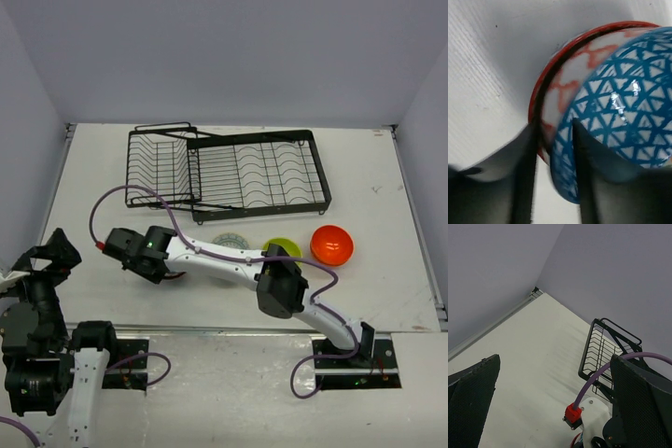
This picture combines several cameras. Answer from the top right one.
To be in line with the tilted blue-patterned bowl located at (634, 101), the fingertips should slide 6.1 cm right.
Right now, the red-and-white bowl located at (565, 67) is 3.0 cm from the gripper tips.
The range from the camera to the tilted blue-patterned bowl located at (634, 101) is 19.3 cm.
